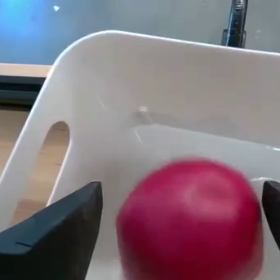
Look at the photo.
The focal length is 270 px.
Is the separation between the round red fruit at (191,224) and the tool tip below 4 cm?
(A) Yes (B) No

(A) Yes

